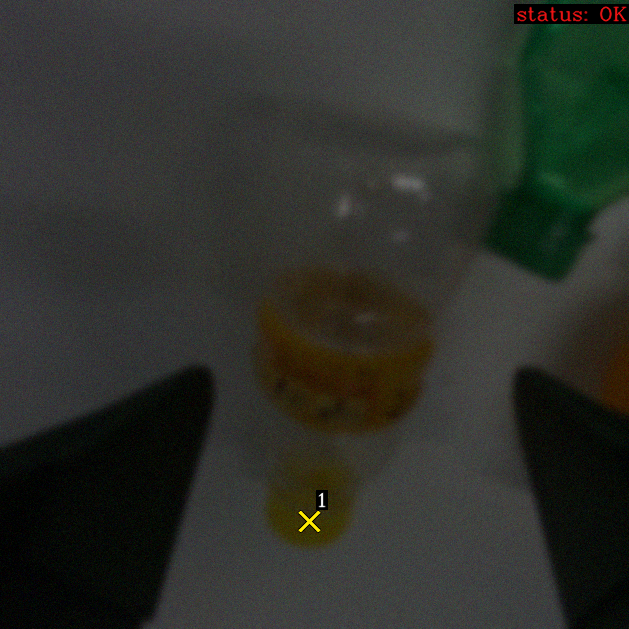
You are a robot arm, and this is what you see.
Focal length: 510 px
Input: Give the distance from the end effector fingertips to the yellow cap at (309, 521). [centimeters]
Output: 6.3cm.
